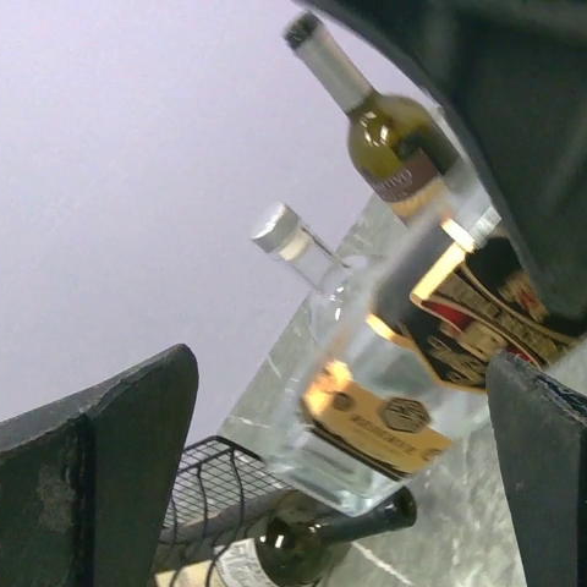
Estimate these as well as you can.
the dark labelled wine bottle at (404, 155) left-right relation to gripper ... Right.
the dark labelled wine bottle at (404, 155) approach-axis distance ahead of gripper ... 26.1 cm.
